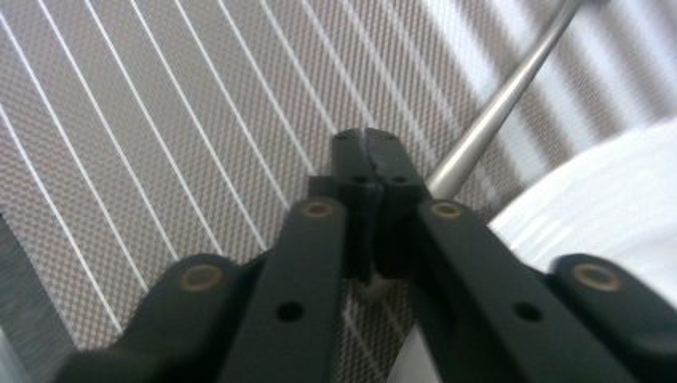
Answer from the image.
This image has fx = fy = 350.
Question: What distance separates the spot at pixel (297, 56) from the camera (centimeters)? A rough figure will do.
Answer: 12 cm

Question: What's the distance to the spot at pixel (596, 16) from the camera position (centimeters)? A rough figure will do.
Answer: 13 cm

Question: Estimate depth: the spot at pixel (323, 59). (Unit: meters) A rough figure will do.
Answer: 0.12 m

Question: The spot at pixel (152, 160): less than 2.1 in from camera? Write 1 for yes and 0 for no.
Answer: 0

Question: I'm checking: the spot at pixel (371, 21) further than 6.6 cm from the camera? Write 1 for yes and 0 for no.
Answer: 1

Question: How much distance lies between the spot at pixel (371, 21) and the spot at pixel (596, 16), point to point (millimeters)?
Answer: 87 mm

